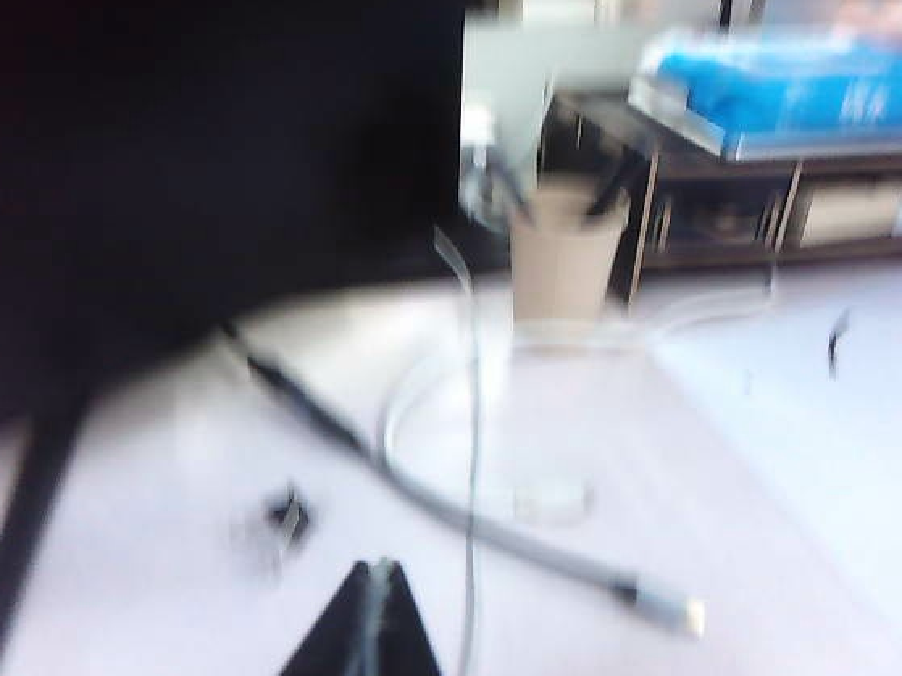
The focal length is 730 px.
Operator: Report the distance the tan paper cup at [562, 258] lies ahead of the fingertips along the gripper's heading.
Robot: 32.5 centimeters.
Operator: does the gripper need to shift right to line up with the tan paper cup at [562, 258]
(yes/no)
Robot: Yes.
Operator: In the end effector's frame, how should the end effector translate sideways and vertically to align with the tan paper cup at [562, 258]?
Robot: 7.1 centimeters to the right, 11.2 centimeters down.
